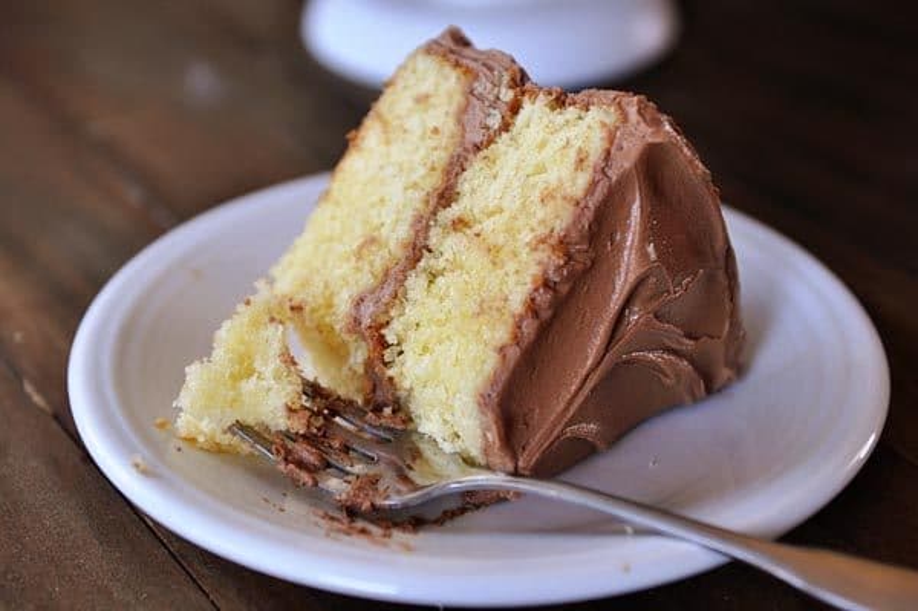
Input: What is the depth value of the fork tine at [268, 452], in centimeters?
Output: It's 36.4 cm away.
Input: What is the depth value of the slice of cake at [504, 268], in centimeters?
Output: It's 37.0 cm away.
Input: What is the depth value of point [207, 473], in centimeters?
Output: It's 35.3 cm away.
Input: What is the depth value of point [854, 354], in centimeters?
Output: It's 38.6 cm away.
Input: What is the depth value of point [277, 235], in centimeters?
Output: It's 45.6 cm away.
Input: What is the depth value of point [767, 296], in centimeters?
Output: It's 42.0 cm away.
